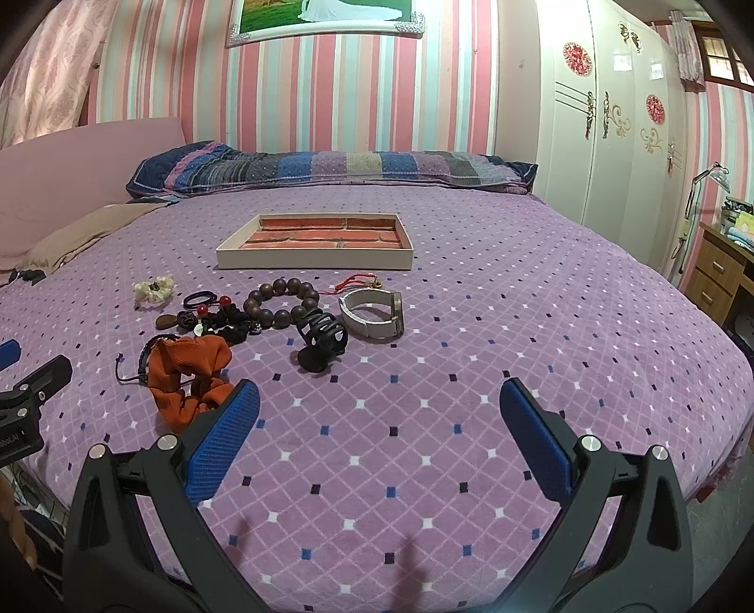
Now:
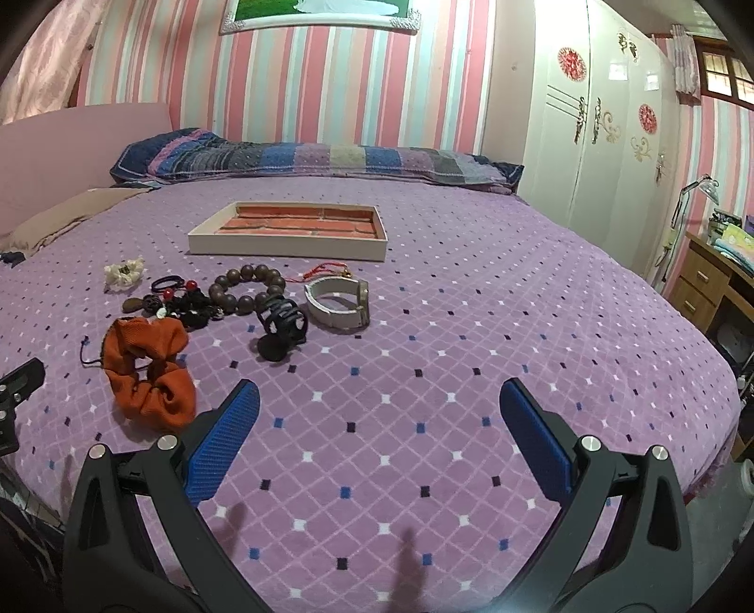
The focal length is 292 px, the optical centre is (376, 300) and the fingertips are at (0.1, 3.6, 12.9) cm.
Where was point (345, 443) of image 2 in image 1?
[389, 447]
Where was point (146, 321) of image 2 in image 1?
[191, 340]
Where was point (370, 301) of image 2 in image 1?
[403, 311]
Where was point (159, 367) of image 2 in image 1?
[204, 383]
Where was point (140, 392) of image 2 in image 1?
[187, 408]
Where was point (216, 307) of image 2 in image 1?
[253, 321]
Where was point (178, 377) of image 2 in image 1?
[224, 392]
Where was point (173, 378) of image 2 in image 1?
[220, 393]
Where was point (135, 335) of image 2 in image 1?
[182, 355]
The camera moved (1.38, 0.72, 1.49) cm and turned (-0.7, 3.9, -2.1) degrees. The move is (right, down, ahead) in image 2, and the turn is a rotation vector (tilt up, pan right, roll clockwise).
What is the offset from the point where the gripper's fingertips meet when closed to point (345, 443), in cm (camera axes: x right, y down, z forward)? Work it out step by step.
In image 1: (389, 447)
Lens distortion: too large to triangulate
Estimated depth ~ 18.5 cm
Right of the camera ~ -2.2 cm
Down from the camera ~ 10.0 cm
Offset = (right, down, depth) - fingertips = (-2.2, 10.0, 18.5) - (0.1, 3.6, 12.9) = (-2.3, 6.4, 5.6) cm
Between the fingers? no
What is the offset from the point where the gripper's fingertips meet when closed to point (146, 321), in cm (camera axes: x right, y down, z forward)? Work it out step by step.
In image 1: (191, 340)
Lens distortion: too large to triangulate
Estimated depth ~ 15.6 cm
Right of the camera ~ -16.0 cm
Down from the camera ~ 1.5 cm
Offset = (right, down, depth) - fingertips = (-16.0, 1.5, 15.6) - (0.1, 3.6, 12.9) = (-16.1, -2.1, 2.7) cm
Between the fingers? no
